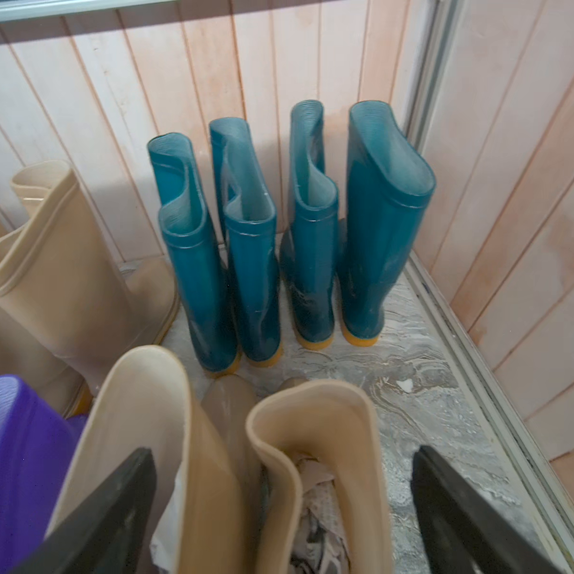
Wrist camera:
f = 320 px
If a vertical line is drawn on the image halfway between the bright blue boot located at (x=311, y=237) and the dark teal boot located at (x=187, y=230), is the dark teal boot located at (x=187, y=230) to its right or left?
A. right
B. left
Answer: B. left
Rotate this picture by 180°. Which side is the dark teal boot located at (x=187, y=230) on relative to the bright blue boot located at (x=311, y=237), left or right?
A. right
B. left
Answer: A. right
